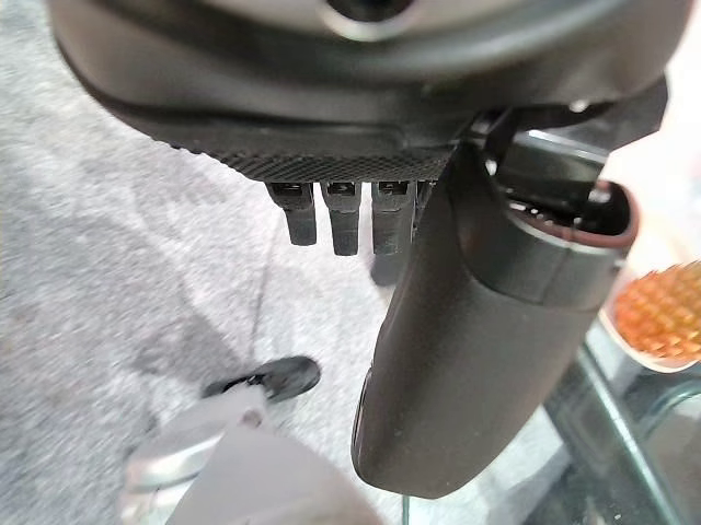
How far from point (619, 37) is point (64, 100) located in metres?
0.821

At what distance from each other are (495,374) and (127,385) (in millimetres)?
596

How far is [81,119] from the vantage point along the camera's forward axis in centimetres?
57.0

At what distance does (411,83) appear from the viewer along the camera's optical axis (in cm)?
4.5

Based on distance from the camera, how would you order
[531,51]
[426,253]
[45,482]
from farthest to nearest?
[45,482], [426,253], [531,51]

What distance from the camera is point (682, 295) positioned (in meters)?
0.301

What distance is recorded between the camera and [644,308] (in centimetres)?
32.8

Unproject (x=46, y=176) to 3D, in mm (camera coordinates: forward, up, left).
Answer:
(529, 164, 518)

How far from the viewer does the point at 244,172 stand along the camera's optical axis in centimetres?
8.3

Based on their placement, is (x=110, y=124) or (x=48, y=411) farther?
(x=110, y=124)

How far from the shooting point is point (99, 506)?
0.443 m

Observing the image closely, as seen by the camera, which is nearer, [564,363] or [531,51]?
[531,51]

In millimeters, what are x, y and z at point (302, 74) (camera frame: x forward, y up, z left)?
(45, 28, 9)

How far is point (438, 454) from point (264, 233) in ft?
1.970

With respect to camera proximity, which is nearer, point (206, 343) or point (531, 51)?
point (531, 51)

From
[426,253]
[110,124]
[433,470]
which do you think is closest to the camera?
[426,253]

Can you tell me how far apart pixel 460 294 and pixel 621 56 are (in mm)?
39

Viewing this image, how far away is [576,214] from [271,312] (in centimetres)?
58.4

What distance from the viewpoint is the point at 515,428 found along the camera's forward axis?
0.073 metres

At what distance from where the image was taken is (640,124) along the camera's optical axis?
0.049m

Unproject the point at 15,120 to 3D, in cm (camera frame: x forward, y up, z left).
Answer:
(53.3, 26.1, 58.1)

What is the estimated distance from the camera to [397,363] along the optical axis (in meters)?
0.073

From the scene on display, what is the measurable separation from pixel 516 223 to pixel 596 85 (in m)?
0.022
